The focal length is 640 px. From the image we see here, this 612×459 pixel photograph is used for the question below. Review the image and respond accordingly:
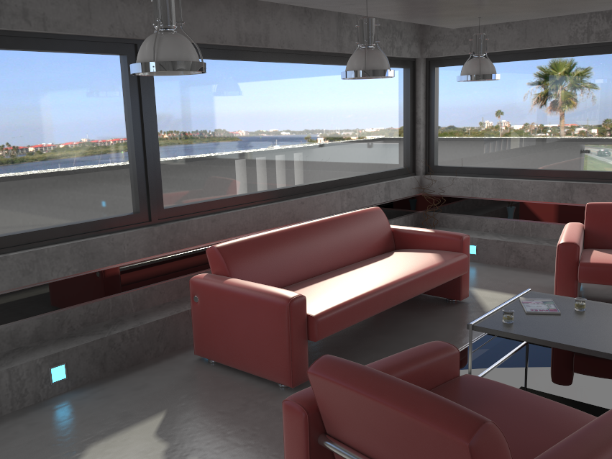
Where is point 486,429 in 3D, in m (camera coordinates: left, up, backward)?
(-0.57, -0.64, -2.02)

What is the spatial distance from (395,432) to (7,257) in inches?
125

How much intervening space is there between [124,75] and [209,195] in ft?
4.36

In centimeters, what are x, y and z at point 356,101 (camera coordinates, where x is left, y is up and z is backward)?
(-58, 148, -745)

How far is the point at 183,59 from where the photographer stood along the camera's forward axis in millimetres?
3194

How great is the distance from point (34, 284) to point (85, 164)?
3.26ft

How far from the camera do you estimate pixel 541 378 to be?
14.5ft

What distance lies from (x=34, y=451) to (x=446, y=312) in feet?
12.0

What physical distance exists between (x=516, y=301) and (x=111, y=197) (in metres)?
3.23

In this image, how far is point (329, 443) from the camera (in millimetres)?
2626

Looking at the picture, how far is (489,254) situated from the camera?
7565 millimetres

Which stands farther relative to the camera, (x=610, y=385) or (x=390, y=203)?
(x=390, y=203)

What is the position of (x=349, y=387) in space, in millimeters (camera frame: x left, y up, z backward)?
(-164, -592, -2385)

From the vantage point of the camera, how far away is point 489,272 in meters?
7.22

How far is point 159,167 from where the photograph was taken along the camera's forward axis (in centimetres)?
534

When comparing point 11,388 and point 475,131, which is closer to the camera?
point 11,388

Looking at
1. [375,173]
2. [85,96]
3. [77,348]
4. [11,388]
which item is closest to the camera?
[11,388]

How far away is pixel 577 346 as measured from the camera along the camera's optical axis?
3840mm

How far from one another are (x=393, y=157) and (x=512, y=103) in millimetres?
1545

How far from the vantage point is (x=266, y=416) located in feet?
13.0

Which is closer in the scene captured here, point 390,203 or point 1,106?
point 1,106

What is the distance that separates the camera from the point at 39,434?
3817 mm

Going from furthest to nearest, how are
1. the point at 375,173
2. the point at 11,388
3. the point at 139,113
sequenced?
the point at 375,173 → the point at 139,113 → the point at 11,388
